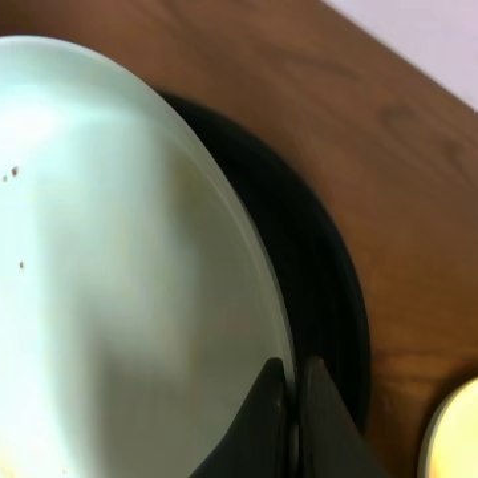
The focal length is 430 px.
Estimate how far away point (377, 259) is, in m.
0.394
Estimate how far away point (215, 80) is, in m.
0.365
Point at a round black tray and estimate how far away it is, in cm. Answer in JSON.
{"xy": [299, 234], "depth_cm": 35.4}
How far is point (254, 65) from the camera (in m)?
0.388
